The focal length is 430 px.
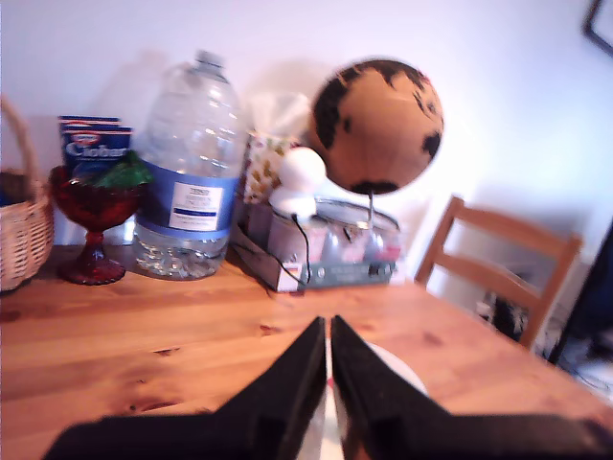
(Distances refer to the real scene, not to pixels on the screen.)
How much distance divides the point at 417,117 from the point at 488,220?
0.43m

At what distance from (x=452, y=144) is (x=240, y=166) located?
2.050 feet

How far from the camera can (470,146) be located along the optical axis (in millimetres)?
1129

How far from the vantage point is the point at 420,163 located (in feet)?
2.46

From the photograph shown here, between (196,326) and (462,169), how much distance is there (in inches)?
33.03

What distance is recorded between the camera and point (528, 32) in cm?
107.9

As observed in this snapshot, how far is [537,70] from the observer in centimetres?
115.3

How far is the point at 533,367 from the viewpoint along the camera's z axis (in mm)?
696

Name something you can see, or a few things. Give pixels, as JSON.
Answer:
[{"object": "dome", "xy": [401, 374]}, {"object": "wooden chair", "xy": [498, 260]}]

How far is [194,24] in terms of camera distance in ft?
2.23

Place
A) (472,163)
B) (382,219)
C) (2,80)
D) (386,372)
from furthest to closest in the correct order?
1. (472,163)
2. (382,219)
3. (2,80)
4. (386,372)

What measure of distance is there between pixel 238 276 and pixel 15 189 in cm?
34.5

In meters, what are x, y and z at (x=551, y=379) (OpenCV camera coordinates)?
(0.360, 0.218, 0.669)

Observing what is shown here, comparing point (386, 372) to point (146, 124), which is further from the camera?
point (146, 124)

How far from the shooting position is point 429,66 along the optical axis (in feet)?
3.15

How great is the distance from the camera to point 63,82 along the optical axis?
0.62 m

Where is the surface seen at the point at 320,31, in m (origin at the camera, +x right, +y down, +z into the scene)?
(0.006, -0.379, 0.794)

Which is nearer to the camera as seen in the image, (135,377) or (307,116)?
(135,377)
